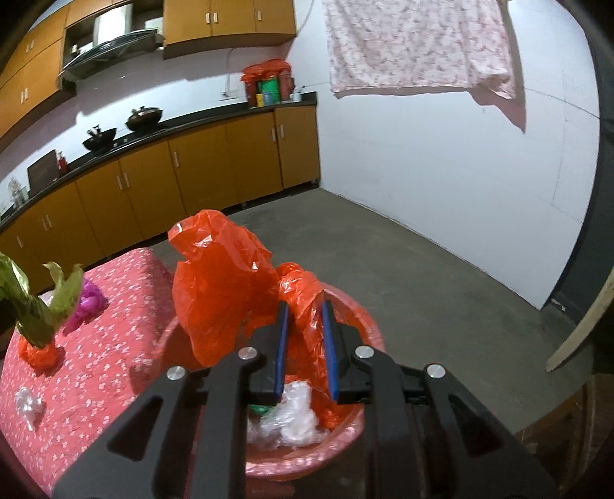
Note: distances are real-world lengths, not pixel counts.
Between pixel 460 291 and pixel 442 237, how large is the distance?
14.72 inches

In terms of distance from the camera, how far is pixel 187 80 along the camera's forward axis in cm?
146.3

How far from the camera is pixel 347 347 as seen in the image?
3.44 inches

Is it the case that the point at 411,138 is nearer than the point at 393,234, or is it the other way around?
the point at 411,138

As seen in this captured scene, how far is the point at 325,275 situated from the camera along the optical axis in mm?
1112

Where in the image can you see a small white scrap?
(27, 403)

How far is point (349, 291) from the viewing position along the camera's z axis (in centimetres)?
100.5

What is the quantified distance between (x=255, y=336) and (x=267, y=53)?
8.307 feet

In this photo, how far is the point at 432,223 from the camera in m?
1.195

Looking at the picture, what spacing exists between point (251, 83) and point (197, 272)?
219.8 centimetres

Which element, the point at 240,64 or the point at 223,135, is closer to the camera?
the point at 223,135

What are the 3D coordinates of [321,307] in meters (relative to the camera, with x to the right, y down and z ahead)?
(0.008, 0.029, 0.120)

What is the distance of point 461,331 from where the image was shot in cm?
73.8

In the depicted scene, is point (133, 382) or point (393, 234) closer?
point (133, 382)

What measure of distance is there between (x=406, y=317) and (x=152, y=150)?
5.668ft

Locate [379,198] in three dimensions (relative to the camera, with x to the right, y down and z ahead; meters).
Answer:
(0.494, -0.356, 1.510)

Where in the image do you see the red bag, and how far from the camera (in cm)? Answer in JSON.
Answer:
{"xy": [226, 284], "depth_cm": 11.0}

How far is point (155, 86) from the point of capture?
1335 mm

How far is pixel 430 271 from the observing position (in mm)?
1045

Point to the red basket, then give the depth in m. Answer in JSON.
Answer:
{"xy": [368, 319], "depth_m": 0.277}
